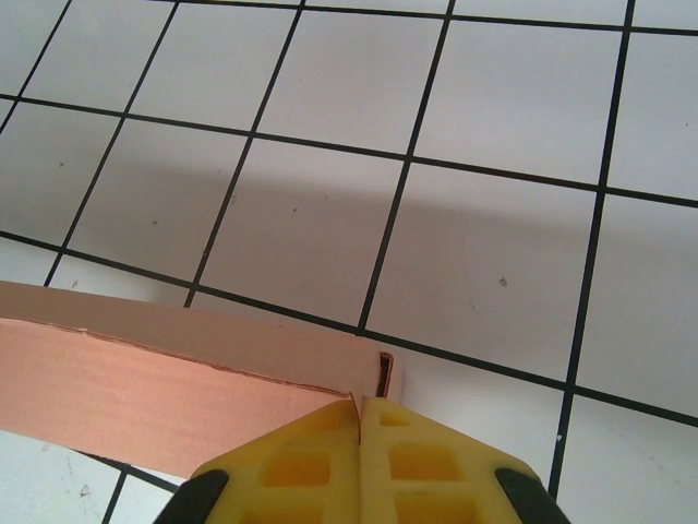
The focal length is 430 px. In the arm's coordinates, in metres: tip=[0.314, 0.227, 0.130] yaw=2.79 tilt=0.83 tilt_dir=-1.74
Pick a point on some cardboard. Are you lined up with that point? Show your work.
Cardboard: at (160, 388)
Going straight down, the gripper lands at: (406, 424)
Error right in the picture ≈ -0.055 m
Error up in the picture ≈ 0.010 m
Picture right, in the arm's axes = (cos(yaw), sin(yaw)) = (cos(2.79), sin(2.79)) = (-0.939, 0.344)
Picture up, in the arm's axes = (-sin(yaw), cos(yaw)) = (-0.344, -0.939)
Move = error right * picture right + error up * picture up = -0.055 * (-0.939, 0.344) + 0.010 * (-0.344, -0.939) = (0.048, -0.028) m
New position = tip + move = (0.314, 0.227) + (0.048, -0.028) = (0.362, 0.199) m
Distance to move = sqrt(0.048^2 + (-0.028)^2) = 0.056 m
Lined up (within 0.02 m)? 0.056 >= 0.02, so no
